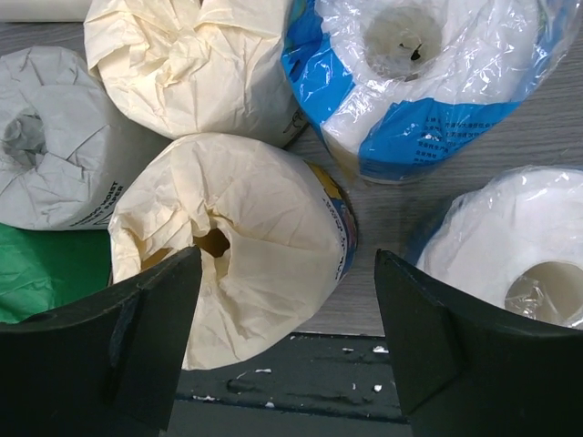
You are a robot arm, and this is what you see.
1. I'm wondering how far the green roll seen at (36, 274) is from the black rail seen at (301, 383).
Just about 7.5in.
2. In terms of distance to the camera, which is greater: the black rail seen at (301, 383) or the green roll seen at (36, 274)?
That's the black rail.
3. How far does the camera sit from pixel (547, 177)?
The camera is 5.2in from pixel (547, 177).
